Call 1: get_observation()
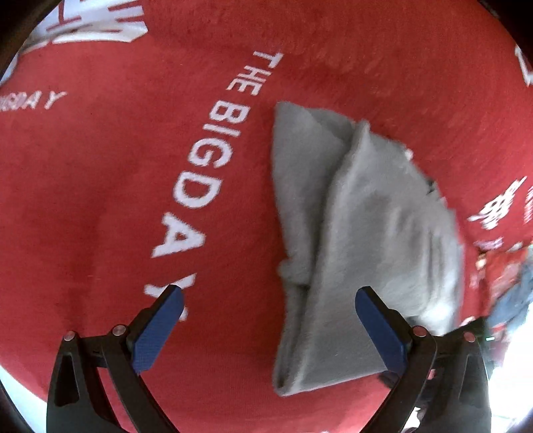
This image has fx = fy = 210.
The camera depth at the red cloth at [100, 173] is 12 centimeters.
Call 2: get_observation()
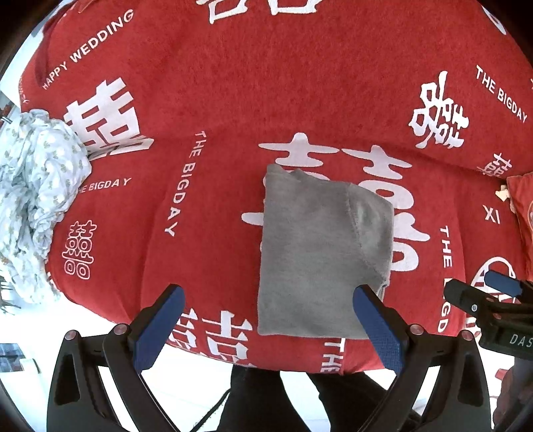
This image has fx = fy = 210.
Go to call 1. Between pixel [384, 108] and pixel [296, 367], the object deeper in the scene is pixel [384, 108].
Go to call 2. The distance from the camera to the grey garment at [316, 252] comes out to 31 centimeters.
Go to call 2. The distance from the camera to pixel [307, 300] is 29 centimeters.
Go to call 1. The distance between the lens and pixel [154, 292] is 12 centimeters.
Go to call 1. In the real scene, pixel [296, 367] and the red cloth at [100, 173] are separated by 21 centimeters, point to point.
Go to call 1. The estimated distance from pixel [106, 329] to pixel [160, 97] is 20 centimeters.
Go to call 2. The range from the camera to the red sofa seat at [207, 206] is 41 centimeters.
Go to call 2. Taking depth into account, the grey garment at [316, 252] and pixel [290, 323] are 12 centimeters apart.
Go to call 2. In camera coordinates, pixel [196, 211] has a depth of 41 centimeters.
